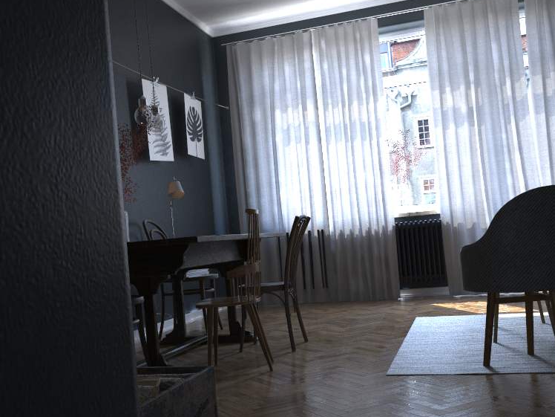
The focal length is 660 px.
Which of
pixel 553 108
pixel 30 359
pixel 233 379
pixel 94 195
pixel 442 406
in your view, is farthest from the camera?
pixel 553 108

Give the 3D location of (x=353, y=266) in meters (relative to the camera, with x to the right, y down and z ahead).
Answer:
(0.76, 0.58, 6.61)

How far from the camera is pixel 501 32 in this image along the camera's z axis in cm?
631

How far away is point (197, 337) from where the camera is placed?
441 cm

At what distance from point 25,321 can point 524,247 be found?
2.44 metres

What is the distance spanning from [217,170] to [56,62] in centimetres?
589

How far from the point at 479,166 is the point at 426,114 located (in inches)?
33.9

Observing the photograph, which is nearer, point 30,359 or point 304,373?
point 30,359

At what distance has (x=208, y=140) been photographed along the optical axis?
684 cm

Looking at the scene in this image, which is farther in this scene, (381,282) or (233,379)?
(381,282)

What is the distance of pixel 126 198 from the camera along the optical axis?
5.03 m

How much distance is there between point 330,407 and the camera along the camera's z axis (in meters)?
2.58

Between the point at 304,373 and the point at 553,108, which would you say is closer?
the point at 304,373

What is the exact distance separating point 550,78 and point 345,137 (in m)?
1.91

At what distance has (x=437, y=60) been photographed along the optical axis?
6.40 m

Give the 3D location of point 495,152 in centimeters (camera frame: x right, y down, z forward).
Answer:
(202, -52, 626)

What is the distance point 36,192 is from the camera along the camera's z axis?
1.05m

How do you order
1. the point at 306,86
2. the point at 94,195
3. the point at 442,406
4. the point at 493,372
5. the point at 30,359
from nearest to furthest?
1. the point at 30,359
2. the point at 94,195
3. the point at 442,406
4. the point at 493,372
5. the point at 306,86

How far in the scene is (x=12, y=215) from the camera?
0.99 metres

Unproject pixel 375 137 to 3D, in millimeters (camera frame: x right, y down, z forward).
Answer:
(970, -696, 6596)

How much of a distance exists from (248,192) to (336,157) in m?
1.00

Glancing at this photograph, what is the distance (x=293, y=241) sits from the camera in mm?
4045

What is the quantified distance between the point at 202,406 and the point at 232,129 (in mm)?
5360
